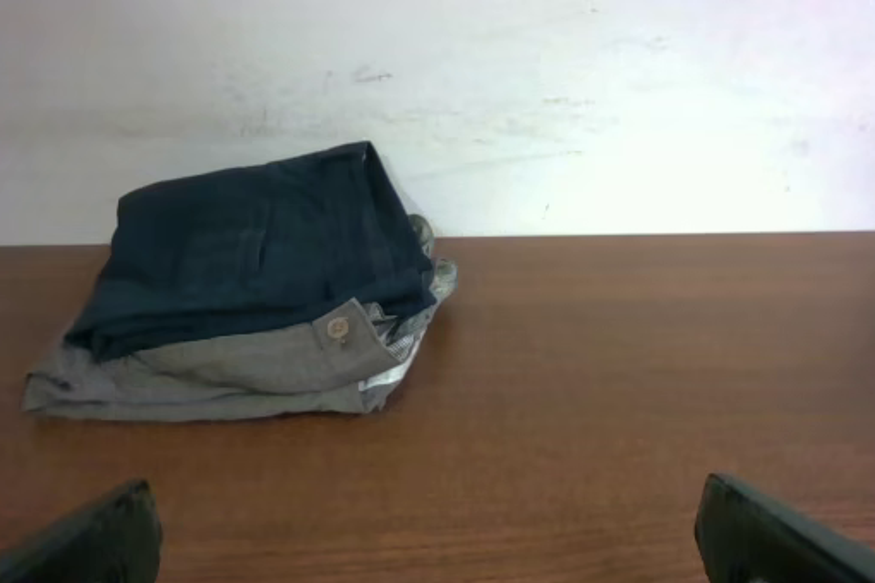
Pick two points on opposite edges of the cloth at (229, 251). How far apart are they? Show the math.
Actual size: about 23.9 cm
Opposite edges: (104, 269), (410, 227)
Size in the image = sqrt((410 - 104)^2 + (269 - 227)^2) = 309 px
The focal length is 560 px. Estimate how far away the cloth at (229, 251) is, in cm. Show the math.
Depth = focal length * actual size / size in the image = 560 * 23.9 / 309 = 43.3 cm
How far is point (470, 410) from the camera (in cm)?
37.6
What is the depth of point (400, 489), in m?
0.317
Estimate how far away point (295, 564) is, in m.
0.276
